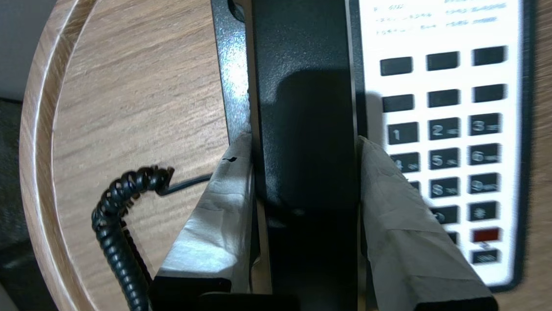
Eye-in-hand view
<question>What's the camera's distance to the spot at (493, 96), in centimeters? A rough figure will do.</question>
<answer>Roughly 15 centimeters</answer>
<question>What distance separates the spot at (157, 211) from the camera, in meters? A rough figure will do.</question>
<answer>Roughly 0.21 meters</answer>
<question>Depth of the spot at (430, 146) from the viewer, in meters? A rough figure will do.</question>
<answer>Roughly 0.15 meters</answer>
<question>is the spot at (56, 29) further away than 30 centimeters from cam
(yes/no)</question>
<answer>No</answer>
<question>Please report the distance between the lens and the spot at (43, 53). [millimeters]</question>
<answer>Roughly 196 millimeters</answer>
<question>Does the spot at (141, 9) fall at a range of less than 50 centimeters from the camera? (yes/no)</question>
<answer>Yes</answer>
